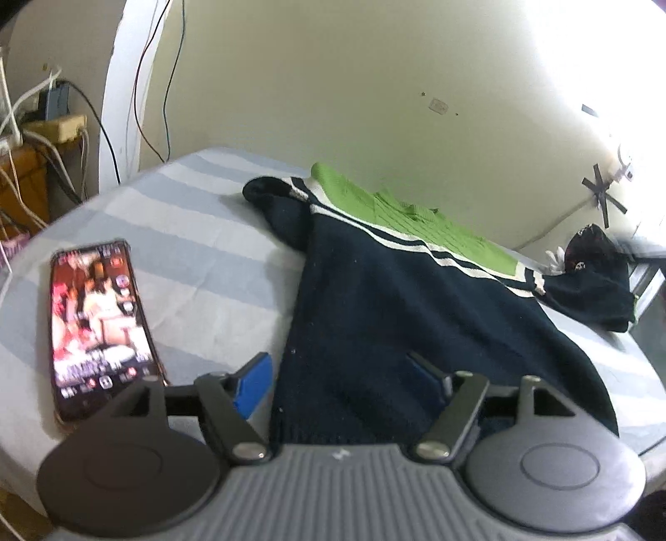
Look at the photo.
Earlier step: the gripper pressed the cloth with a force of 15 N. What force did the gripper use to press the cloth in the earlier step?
The gripper pressed the cloth with a force of 15 N.
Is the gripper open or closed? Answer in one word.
Open
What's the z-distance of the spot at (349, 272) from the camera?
Somewhere near 27.4 centimeters.
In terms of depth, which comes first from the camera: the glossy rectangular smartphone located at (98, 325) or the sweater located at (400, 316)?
It looks like the glossy rectangular smartphone is nearer.
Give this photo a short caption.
Dark striped garment laid out on a bed
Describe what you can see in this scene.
A dark garment with pale stripes and a green section lies spread out on a bed with a striped sheet. A phone with its screen on rests to the left, near a cluster of cables and plugs. A pale wall is behind the bed, and a dark gripper is in the foreground.
